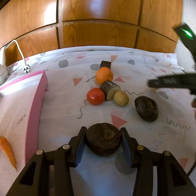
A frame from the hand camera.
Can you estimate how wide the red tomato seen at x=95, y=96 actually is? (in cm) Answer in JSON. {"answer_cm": 2.9}
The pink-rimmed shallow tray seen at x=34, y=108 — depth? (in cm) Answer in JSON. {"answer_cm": 10.7}
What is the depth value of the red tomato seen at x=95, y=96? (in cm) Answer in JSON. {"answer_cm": 14.5}
